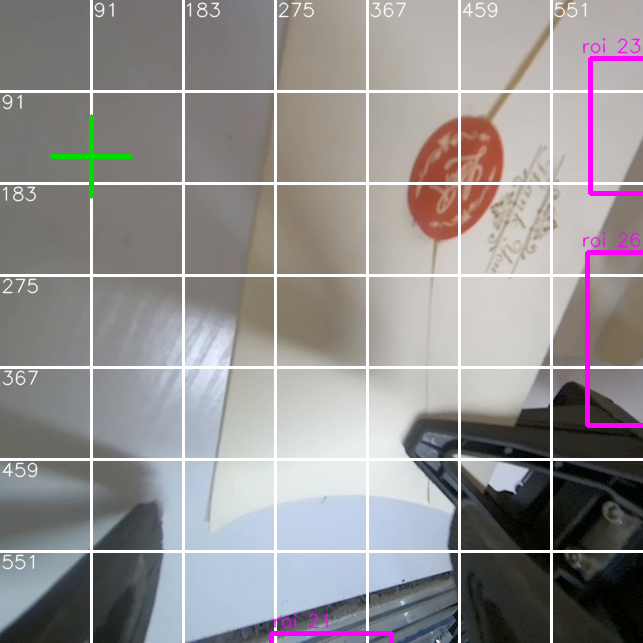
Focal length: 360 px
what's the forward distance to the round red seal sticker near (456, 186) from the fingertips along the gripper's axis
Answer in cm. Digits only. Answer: 4.3
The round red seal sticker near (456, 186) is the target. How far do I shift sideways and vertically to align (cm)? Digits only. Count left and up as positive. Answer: [-4.2, 7.4]
